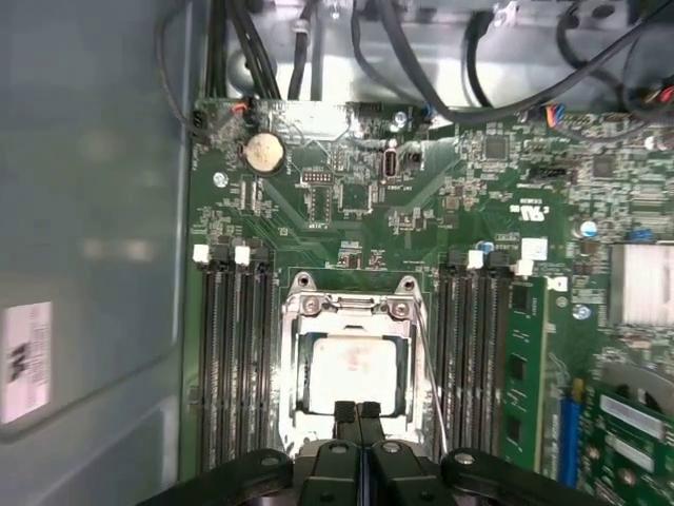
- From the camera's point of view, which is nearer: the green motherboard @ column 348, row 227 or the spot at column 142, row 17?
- the spot at column 142, row 17
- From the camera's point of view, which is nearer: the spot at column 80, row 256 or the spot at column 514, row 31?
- the spot at column 80, row 256
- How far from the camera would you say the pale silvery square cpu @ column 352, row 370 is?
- 0.213 meters
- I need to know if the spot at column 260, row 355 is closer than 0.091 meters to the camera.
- no
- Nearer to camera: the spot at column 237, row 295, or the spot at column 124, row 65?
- the spot at column 124, row 65
